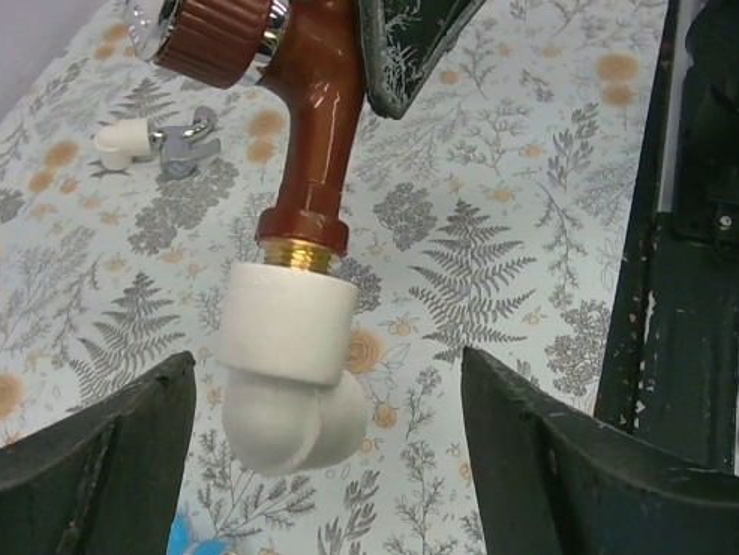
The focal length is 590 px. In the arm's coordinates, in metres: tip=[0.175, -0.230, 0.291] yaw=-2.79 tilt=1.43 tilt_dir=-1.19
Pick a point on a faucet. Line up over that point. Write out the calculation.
Faucet: pixel (212, 17)
Where the gripper would land: (329, 370)
Offset right in the picture ≈ -0.017 m
Offset up in the picture ≈ 0.072 m
Picture right, in the arm's axes = (cos(yaw), sin(yaw)) = (cos(-2.79), sin(-2.79)) = (-0.939, -0.344)
Picture up, in the arm's axes = (-sin(yaw), cos(yaw)) = (0.344, -0.939)
Move = offset right * picture right + offset up * picture up = -0.017 * (-0.939, -0.344) + 0.072 * (0.344, -0.939) = (0.041, -0.062) m
Target = tip + move = (0.175, -0.230) + (0.041, -0.062) = (0.216, -0.292) m
Length of the move = sqrt(0.041^2 + (-0.062)^2) = 0.074 m
Already lined up (within 0.02 m)? 0.074 >= 0.02, so no
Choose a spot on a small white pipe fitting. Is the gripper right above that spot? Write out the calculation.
Small white pipe fitting: pixel (294, 408)
Where the gripper would land: (329, 370)
Offset right in the picture ≈ -0.009 m
Offset up in the picture ≈ -0.008 m
Picture right, in the arm's axes = (cos(yaw), sin(yaw)) = (cos(-2.79), sin(-2.79)) = (-0.939, -0.344)
Picture up, in the arm's axes = (-sin(yaw), cos(yaw)) = (0.344, -0.939)
Move = offset right * picture right + offset up * picture up = -0.009 * (-0.939, -0.344) + (-0.008) * (0.344, -0.939) = (0.006, 0.011) m
Target = tip + move = (0.175, -0.230) + (0.006, 0.011) = (0.181, -0.219) m
Length of the move = sqrt(0.006^2 + 0.011^2) = 0.013 m
Lined up (within 0.02 m)? 0.013 < 0.02, so yes
